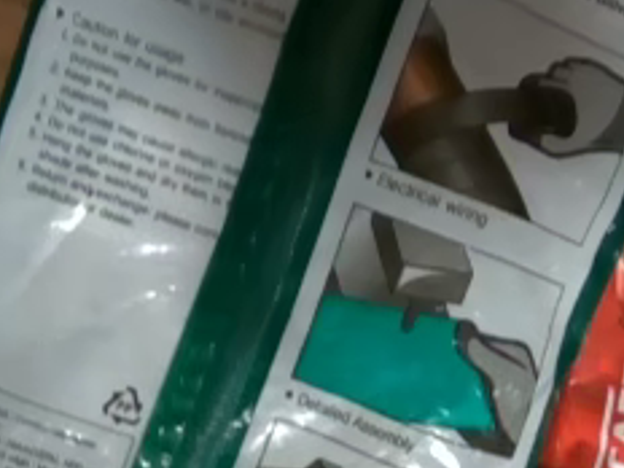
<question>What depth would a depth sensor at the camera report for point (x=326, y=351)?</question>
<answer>roughly 18.0 centimetres</answer>
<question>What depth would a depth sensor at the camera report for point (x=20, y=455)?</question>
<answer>roughly 18.5 centimetres</answer>
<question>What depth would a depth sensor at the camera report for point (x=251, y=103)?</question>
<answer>roughly 18.1 centimetres</answer>
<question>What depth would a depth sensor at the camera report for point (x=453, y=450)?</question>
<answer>roughly 17.9 centimetres</answer>
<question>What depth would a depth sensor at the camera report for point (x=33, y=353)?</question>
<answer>roughly 18.6 centimetres</answer>
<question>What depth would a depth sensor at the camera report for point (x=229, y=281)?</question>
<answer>roughly 18.2 centimetres</answer>
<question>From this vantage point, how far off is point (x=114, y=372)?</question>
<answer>roughly 18.4 centimetres</answer>
